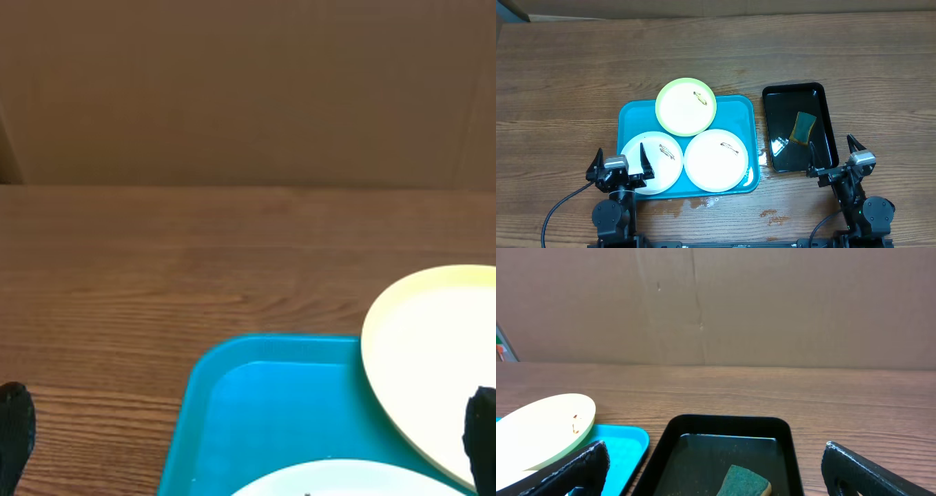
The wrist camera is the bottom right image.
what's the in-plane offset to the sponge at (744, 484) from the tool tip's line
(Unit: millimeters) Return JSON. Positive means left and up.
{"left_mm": -34, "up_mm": -154}
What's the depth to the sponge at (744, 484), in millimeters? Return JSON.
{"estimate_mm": 257}
